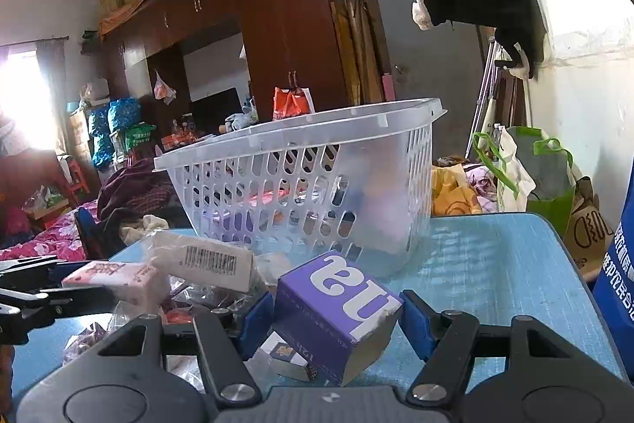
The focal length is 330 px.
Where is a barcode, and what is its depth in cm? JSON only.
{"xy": [219, 263], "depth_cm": 18.7}
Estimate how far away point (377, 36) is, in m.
2.378
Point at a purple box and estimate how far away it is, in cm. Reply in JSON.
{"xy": [333, 313], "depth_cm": 11.5}
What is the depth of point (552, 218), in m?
0.599
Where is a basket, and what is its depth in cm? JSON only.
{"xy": [304, 187], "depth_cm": 25.1}
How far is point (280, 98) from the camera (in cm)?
234.6
